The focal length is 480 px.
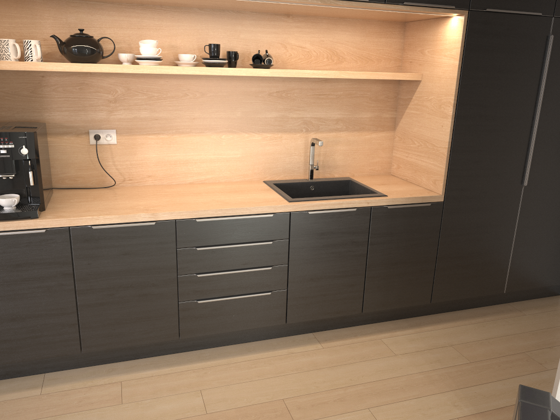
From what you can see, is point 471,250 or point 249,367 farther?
point 471,250

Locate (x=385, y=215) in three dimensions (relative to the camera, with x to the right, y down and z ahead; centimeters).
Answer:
(62, 3, 287)

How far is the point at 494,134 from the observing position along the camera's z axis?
2953mm

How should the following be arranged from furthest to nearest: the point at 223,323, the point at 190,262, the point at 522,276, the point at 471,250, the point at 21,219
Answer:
the point at 522,276 > the point at 471,250 > the point at 223,323 > the point at 190,262 > the point at 21,219

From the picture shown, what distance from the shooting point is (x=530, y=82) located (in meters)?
2.93

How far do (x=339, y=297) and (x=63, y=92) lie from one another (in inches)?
77.5

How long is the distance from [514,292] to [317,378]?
5.75 ft

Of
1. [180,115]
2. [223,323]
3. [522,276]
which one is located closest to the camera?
[223,323]

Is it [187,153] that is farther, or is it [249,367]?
[187,153]

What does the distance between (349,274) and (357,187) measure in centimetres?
60

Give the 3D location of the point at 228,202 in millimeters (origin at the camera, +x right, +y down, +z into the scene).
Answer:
(-279, -40, 2649)

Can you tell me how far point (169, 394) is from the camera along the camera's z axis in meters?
2.40

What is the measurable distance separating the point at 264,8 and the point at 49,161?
1455mm

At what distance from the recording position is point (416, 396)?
2.44 m

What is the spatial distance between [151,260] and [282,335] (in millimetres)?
947

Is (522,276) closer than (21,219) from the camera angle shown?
No

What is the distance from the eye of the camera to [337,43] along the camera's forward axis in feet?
10.2

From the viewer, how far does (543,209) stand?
3254mm

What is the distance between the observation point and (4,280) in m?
2.29

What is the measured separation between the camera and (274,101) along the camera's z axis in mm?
3069

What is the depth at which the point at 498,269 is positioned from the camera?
10.8 feet

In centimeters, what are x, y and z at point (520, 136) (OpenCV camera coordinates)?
(150, -45, 302)

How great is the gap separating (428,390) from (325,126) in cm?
172
